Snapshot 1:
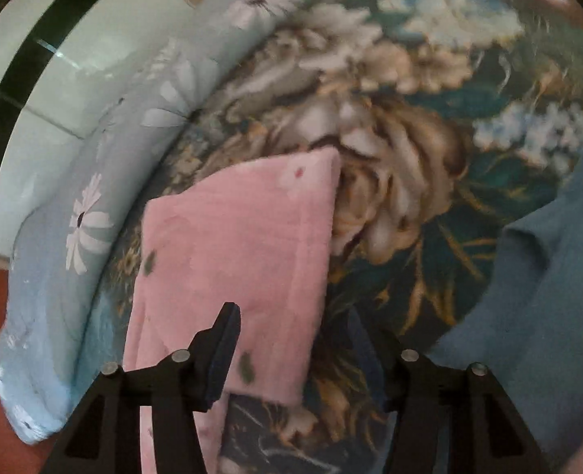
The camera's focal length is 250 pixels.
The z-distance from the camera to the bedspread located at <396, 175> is 15.7 cm.
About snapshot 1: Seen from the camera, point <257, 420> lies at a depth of 14.8 cm.
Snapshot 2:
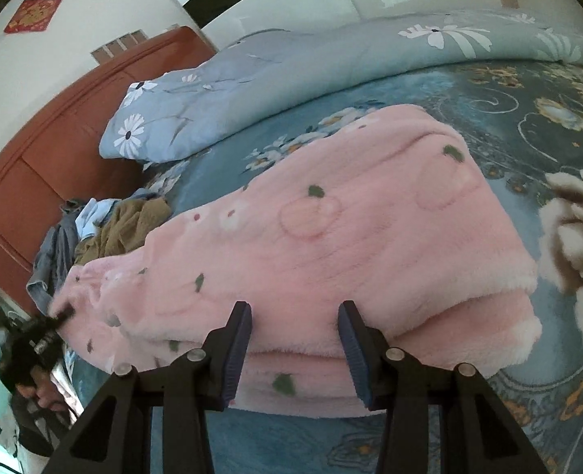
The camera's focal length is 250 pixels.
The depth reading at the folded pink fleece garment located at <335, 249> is 13.1 cm.
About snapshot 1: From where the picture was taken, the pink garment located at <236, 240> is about 17.7 cm away.
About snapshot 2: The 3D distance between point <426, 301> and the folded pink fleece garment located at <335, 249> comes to 5.6 cm.
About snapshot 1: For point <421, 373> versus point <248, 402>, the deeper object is point <248, 402>.
